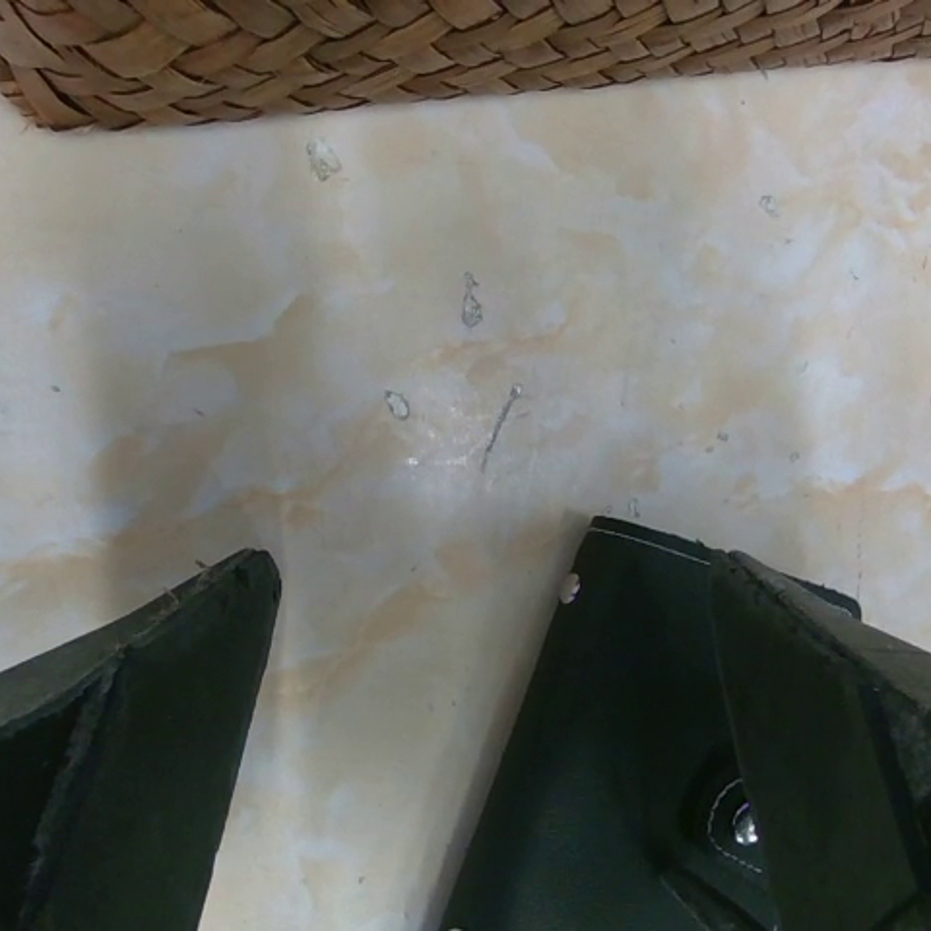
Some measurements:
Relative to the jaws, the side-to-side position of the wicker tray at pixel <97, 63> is 1.8 in left.
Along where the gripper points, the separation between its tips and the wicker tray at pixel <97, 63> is 0.8 in.
